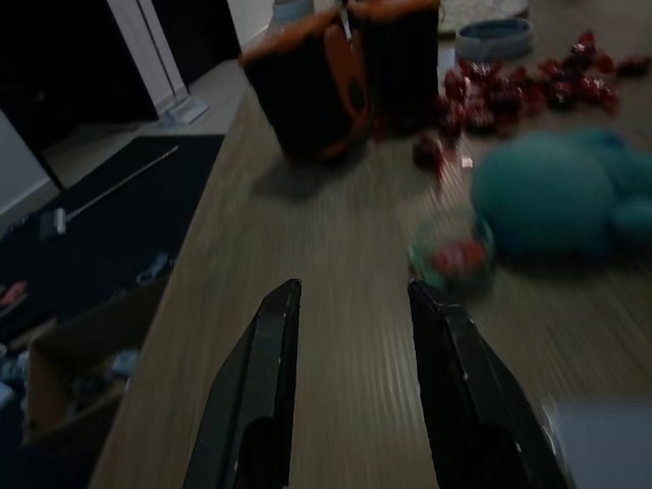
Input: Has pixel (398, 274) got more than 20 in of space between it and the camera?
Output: Nope
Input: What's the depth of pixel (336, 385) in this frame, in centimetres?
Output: Depth: 18.3 cm.
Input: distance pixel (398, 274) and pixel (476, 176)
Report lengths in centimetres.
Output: Roughly 6.8 cm.
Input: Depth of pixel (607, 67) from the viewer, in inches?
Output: Looks like 14.1 in.
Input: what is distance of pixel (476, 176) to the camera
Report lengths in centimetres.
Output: Estimated at 22.7 cm.
